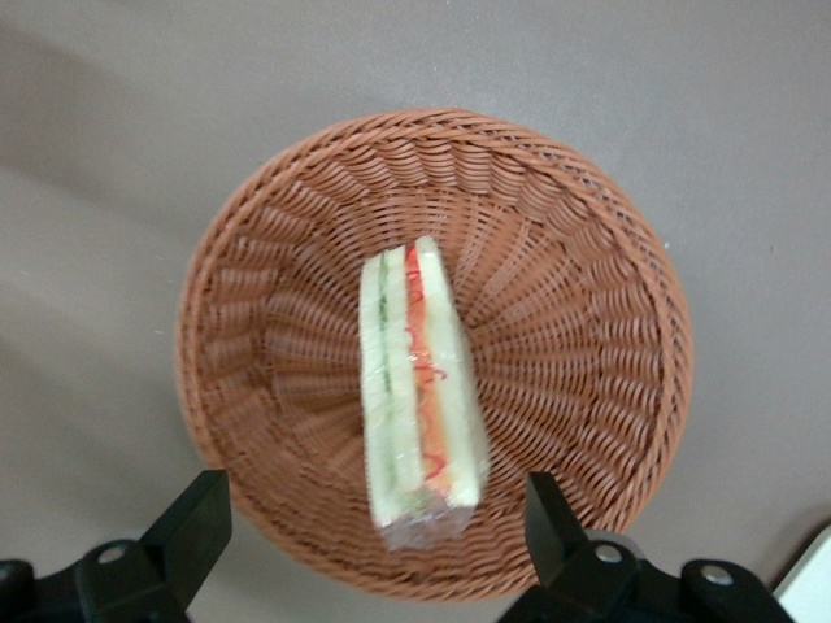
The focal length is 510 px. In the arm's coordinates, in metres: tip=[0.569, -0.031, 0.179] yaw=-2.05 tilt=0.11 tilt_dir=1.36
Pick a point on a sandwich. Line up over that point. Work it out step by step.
Sandwich: pixel (416, 390)
Spot straight below the gripper: (408, 398)
Error right in the image ≈ 0.003 m
Error up in the image ≈ 0.003 m
Image right, in the arm's axes = (cos(yaw), sin(yaw)) = (cos(-2.05), sin(-2.05)) = (-0.461, -0.887)
Image up, in the arm's axes = (-sin(yaw), cos(yaw)) = (0.887, -0.461)
Move = error right × image right + error up × image up = 0.003 × (-0.461, -0.887) + 0.003 × (0.887, -0.461) = (0.001, -0.004) m
New position = tip + move = (0.569, -0.031) + (0.001, -0.004) = (0.570, -0.035) m
Distance to move = √(0.001² + (-0.004)²) = 0.004 m
Lined up before moving (within 0.02 m)? 0.004 < 0.02, so yes
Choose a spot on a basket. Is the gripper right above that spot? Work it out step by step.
Basket: pixel (584, 299)
Spot straight below the gripper: (408, 398)
Error right in the image ≈ 0.098 m
Error up in the image ≈ 0.033 m
Image right, in the arm's axes = (cos(yaw), sin(yaw)) = (cos(-2.05), sin(-2.05)) = (-0.461, -0.887)
Image up, in the arm's axes = (-sin(yaw), cos(yaw)) = (0.887, -0.461)
Move = error right × image right + error up × image up = 0.098 × (-0.461, -0.887) + 0.033 × (0.887, -0.461) = (-0.016, -0.102) m
New position = tip + move = (0.569, -0.031) + (-0.016, -0.102) = (0.553, -0.133) m
Distance to move = √((-0.016)² + (-0.102)²) = 0.103 m
Lined up (within 0.02 m)? 0.103 ≥ 0.02, so no
